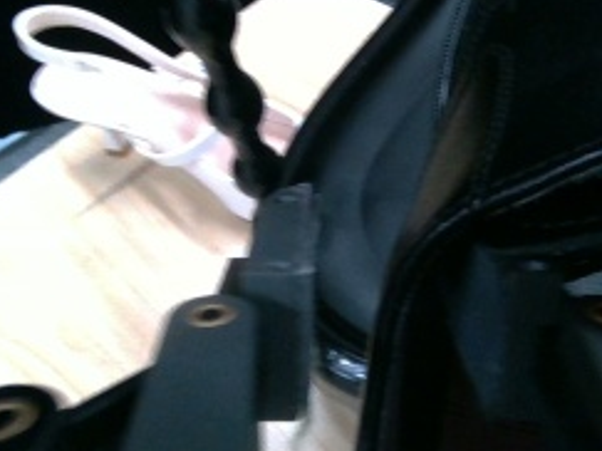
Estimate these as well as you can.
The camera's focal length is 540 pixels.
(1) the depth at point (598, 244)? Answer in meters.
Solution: 0.059 m
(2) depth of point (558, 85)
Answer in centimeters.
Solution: 7.0 cm
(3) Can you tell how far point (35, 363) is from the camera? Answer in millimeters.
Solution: 306 mm
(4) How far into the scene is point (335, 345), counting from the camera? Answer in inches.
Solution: 6.7 in
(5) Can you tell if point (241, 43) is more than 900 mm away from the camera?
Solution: no
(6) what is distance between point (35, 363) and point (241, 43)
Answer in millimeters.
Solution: 273 mm
